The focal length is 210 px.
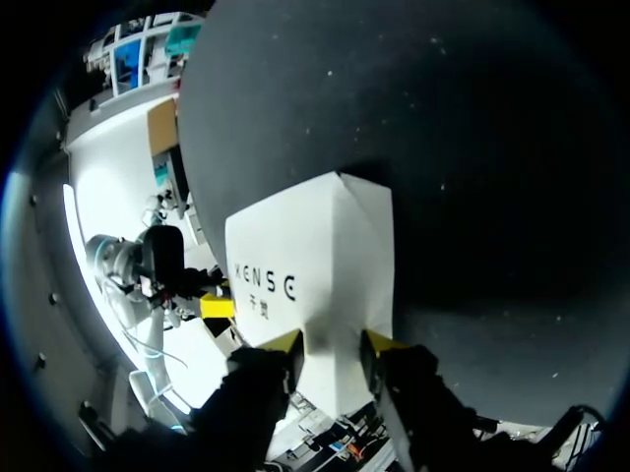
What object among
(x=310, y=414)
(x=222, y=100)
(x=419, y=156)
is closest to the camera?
(x=419, y=156)

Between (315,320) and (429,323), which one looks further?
(429,323)

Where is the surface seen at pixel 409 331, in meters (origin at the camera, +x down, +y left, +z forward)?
(0.063, -0.063, 0.146)

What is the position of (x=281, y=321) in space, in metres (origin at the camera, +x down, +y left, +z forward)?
(0.048, 0.034, 0.137)

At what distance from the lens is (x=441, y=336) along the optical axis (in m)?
0.12

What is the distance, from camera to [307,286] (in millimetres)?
110

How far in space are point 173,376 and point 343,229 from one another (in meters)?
3.84

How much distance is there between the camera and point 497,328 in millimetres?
88

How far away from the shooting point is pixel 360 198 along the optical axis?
3.88 inches

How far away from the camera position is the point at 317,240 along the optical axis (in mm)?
100

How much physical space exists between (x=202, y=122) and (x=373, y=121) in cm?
37.9

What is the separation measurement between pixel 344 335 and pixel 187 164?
28.16 inches

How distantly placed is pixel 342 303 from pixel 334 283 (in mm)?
12

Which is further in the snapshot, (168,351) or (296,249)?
(168,351)

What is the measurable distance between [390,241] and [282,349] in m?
0.08

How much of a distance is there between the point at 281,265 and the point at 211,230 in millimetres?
512

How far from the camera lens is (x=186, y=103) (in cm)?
34.4

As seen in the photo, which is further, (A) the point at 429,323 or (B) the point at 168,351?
(B) the point at 168,351

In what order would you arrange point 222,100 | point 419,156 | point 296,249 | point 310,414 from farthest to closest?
point 310,414 → point 222,100 → point 296,249 → point 419,156

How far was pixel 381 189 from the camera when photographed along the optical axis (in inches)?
4.15

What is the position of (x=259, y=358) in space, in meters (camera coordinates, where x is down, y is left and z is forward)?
(0.044, 0.029, 0.075)

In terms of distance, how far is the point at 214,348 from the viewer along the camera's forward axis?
272.0cm

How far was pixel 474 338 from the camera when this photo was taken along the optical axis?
0.337 ft
